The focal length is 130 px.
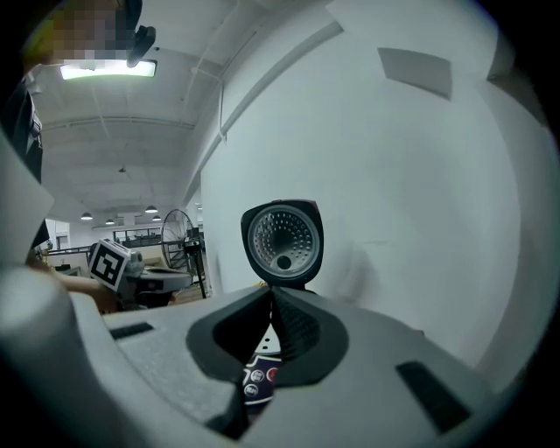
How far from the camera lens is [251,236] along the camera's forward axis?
1.449ft

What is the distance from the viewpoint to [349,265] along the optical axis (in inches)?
17.12

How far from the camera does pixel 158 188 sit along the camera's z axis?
12.321ft

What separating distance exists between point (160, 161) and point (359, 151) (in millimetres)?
4680

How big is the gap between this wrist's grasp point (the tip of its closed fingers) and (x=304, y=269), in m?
0.32

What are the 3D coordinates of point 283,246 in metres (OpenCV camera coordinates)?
(0.033, 0.072, 0.414)

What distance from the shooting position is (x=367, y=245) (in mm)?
387

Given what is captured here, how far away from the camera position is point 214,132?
1.24 meters

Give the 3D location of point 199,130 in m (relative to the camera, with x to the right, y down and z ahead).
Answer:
(-1.314, -1.645, 1.867)

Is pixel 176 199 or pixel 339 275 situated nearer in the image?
pixel 339 275

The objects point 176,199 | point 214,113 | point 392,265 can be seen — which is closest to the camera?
point 392,265

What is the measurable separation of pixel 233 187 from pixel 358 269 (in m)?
1.03

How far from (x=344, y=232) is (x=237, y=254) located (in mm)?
879

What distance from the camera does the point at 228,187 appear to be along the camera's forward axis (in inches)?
44.43

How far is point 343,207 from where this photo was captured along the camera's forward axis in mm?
446

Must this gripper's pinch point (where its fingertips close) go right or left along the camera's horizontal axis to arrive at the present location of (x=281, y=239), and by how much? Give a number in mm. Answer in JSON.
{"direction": "right", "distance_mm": 32}

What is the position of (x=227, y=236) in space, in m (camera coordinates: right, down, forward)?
(-0.443, 0.125, 1.219)

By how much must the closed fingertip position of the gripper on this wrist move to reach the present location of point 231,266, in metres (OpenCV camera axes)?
(-0.396, 0.358, 1.094)

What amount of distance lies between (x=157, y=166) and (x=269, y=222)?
15.405ft

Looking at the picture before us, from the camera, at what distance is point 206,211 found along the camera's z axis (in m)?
1.73

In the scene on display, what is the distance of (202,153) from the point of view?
5.354 ft

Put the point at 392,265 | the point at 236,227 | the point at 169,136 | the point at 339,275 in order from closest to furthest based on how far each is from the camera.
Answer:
the point at 392,265
the point at 339,275
the point at 236,227
the point at 169,136

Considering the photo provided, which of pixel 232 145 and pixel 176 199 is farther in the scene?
pixel 176 199

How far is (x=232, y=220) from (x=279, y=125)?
80.7 cm

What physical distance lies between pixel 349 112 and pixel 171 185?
17.521ft

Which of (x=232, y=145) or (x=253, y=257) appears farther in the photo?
(x=232, y=145)

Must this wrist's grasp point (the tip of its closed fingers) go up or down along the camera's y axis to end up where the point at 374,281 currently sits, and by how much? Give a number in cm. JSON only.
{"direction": "down", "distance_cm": 14.5}
